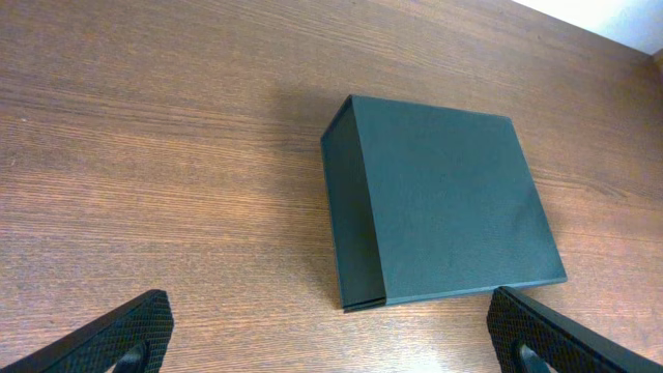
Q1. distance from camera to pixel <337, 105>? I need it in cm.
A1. approx. 40.1 cm

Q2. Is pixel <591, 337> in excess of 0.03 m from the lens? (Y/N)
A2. Y

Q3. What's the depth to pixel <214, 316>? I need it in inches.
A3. approx. 10.6 in

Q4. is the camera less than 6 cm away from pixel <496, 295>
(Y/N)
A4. N

